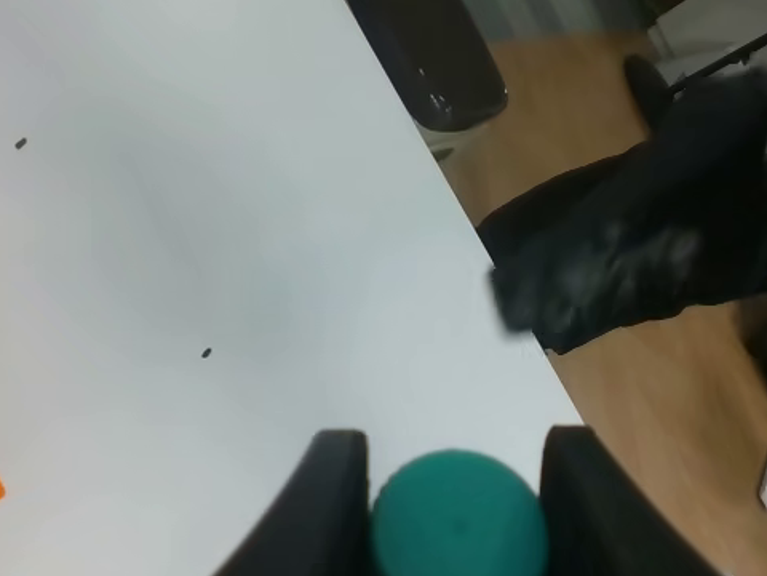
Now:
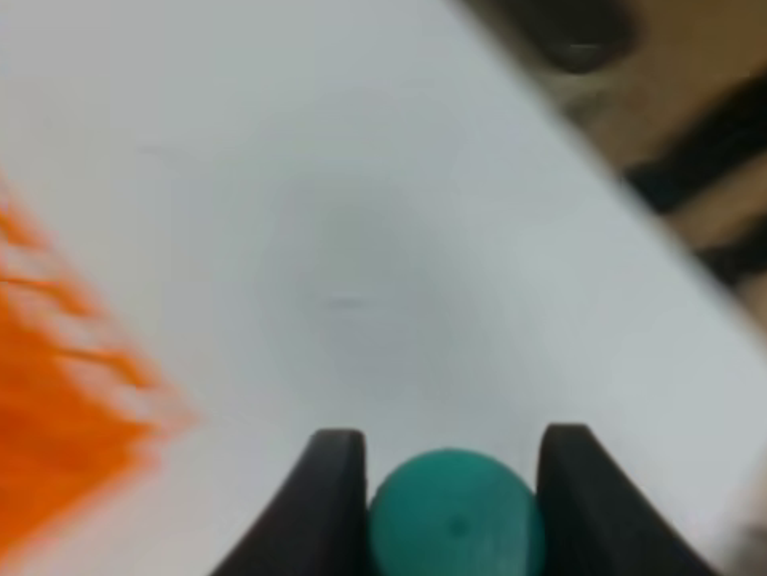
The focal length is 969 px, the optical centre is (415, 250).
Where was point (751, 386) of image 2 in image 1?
hidden
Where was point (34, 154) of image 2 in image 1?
out of view
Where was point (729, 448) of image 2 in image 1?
hidden
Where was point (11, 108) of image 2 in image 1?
out of view
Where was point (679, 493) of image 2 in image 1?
out of view
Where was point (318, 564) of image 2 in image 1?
on the gripper
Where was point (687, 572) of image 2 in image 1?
on the gripper
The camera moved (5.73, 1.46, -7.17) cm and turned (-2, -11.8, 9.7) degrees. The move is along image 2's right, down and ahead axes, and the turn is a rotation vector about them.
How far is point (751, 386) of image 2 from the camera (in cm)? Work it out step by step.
In image 1: hidden, so can't triangulate
Depth by eye: about 71.0 cm
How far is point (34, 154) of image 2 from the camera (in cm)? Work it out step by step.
In image 1: out of view, so can't triangulate
Depth by eye: about 50.2 cm
